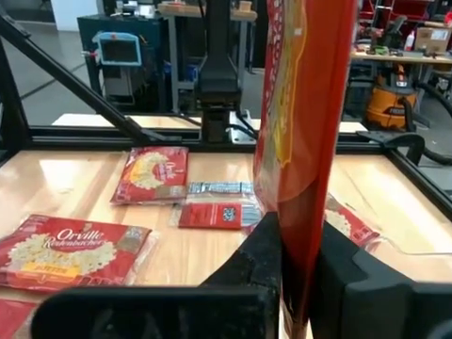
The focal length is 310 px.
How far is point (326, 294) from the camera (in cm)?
6.8
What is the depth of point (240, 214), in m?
0.42
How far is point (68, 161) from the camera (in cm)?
52.8
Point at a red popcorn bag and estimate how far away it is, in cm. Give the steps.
Location: (153, 174)
Edge pixels: (121, 175), (185, 175)
Apparent size = 185 - 121 = 64 px
Physical size ≈ 9.9 cm
Depth = focal length * physical size / apparent size = 310 * 9.9 / 64 = 48.0 cm
